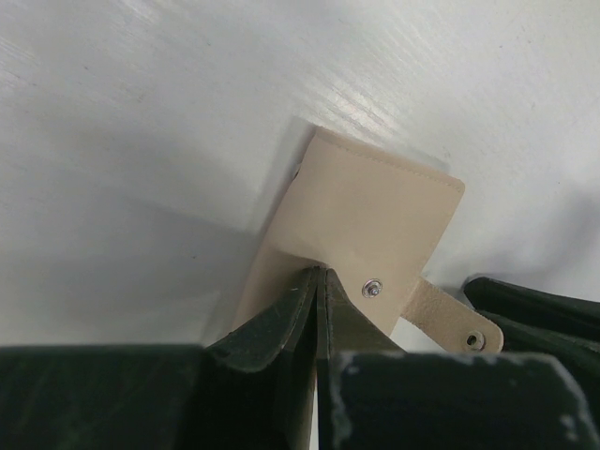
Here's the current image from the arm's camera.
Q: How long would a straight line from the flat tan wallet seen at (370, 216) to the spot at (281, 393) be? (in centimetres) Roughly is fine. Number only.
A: 9
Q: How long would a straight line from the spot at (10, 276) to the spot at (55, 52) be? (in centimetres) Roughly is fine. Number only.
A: 6
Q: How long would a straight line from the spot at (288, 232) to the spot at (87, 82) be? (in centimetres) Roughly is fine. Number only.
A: 7
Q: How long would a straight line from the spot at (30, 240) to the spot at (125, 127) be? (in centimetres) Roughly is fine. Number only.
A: 4
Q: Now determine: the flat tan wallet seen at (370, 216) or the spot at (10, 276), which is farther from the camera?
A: flat tan wallet seen at (370, 216)
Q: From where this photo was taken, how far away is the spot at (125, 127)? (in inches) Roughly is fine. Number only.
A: 4
